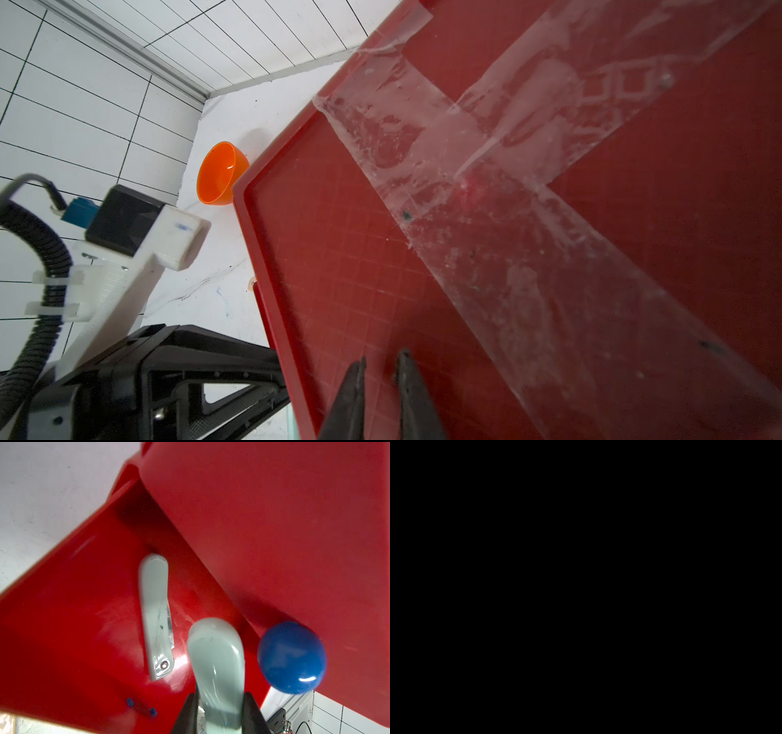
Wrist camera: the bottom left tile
What gripper opening do I need for the blue knob at column 291, row 656? No need to be exact. 27mm.
